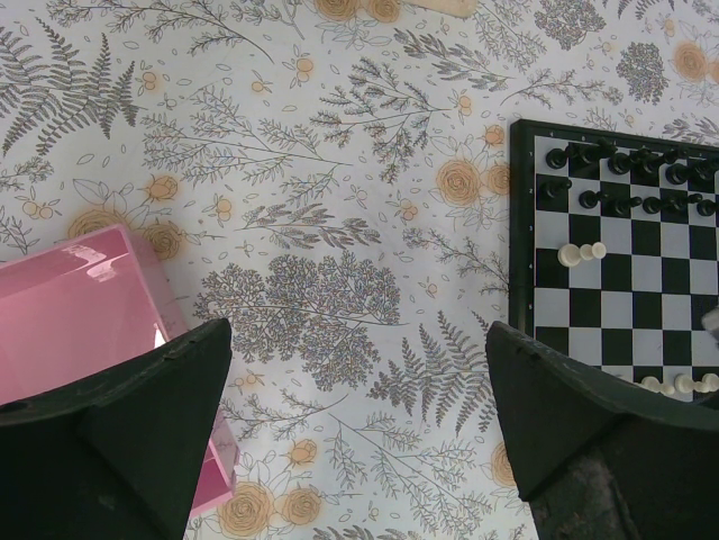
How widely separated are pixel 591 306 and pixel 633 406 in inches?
12.96

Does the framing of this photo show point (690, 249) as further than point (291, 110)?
Yes

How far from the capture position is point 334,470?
33.0cm

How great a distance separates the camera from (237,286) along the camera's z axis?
0.33 metres

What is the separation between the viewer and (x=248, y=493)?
12.42 inches

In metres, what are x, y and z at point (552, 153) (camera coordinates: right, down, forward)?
(0.161, -0.101, 0.366)

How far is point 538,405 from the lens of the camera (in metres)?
0.10

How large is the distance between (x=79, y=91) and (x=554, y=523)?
37.6 centimetres

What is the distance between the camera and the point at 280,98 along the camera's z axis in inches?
13.46

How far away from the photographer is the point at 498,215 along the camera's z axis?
0.38 meters

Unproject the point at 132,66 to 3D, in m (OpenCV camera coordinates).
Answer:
(-0.169, -0.153, 0.320)

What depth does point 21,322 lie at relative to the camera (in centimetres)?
29.2

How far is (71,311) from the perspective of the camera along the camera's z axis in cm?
29.9

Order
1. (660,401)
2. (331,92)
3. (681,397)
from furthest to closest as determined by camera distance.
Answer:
1. (681,397)
2. (331,92)
3. (660,401)

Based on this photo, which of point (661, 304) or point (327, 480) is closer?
point (327, 480)

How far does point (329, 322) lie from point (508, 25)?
309 mm

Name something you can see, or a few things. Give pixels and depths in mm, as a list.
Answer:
- board (519,225): 363 mm
- pink box (79,326): 299 mm

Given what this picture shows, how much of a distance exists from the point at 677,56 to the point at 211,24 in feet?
1.45
